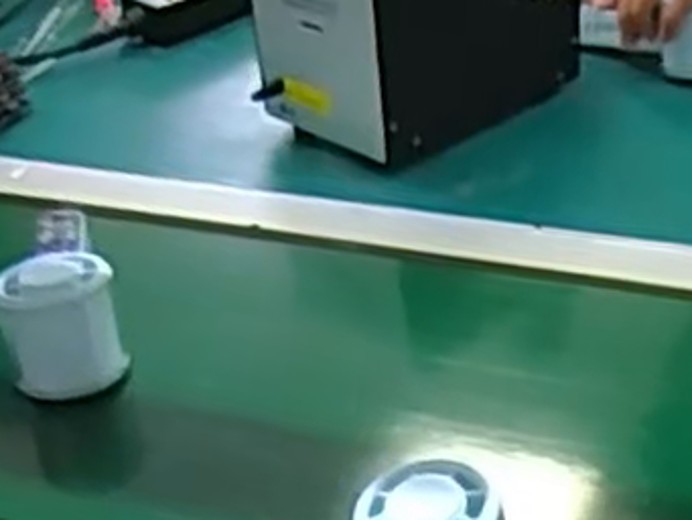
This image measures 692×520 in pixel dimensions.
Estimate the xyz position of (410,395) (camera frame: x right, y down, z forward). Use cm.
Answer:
(4.3, 8.9, 96.0)

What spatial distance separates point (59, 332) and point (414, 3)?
0.297 meters

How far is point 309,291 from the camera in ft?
3.300

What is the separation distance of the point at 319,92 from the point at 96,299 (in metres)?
0.263

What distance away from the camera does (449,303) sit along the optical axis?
3.204ft

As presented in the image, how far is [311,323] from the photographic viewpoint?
98.7cm

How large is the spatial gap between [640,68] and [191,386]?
37.7 cm

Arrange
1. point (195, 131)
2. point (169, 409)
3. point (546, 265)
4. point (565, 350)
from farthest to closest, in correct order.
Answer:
point (565, 350) → point (195, 131) → point (169, 409) → point (546, 265)

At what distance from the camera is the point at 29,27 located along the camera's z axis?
118.8cm

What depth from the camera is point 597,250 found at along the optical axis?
2.639 ft

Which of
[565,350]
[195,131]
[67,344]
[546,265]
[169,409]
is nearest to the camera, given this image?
[67,344]

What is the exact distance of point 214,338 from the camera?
0.971 m

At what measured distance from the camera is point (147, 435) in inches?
35.52

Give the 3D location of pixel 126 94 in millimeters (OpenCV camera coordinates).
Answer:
(-161, -122, 1103)

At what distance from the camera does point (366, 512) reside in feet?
1.857

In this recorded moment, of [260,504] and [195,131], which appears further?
[195,131]

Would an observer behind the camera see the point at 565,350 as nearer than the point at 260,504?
No

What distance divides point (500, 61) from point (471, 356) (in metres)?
0.204

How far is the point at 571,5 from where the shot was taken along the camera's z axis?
978 millimetres

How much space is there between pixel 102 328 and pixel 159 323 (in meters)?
0.217

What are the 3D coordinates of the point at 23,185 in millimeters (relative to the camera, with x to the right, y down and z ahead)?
(-213, -48, 988)

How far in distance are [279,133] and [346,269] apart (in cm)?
10.5

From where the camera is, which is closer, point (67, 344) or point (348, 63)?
point (67, 344)
